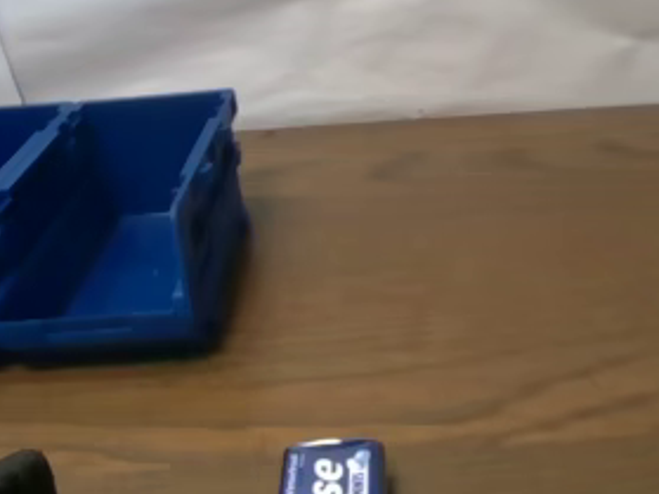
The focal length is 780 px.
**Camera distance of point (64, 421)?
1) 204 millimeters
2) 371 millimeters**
2

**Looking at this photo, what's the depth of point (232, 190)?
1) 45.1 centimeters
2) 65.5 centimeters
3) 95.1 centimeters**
1

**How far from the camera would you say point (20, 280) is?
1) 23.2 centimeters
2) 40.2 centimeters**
2

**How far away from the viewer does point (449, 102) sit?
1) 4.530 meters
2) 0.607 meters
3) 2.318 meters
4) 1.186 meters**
2

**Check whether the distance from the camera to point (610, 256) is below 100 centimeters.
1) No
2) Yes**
2

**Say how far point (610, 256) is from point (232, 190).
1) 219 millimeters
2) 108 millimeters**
1

